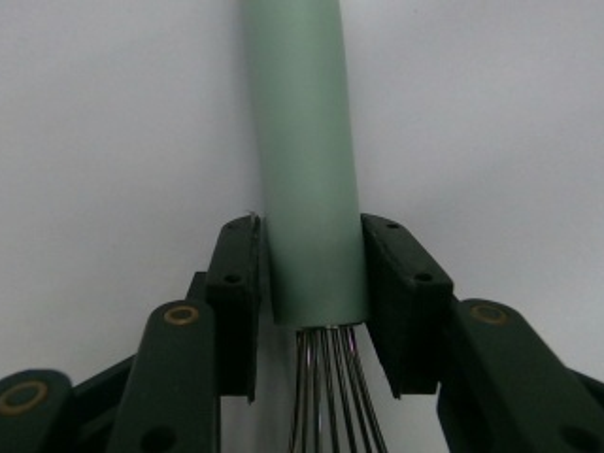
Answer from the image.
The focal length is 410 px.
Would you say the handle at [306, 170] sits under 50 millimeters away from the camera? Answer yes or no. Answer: No.
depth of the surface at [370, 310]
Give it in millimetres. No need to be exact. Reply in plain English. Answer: Its depth is about 91 millimeters.
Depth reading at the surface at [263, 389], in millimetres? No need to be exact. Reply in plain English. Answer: About 98 millimeters from the camera.
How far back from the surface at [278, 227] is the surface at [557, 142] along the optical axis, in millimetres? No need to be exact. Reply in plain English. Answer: Something like 45 millimeters.
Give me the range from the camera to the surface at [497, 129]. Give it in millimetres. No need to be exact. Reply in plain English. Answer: It's roughly 130 millimeters from the lens.
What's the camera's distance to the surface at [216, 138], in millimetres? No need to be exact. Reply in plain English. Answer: That's 114 millimeters.
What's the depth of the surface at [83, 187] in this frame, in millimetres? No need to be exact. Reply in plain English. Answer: Close to 107 millimeters.
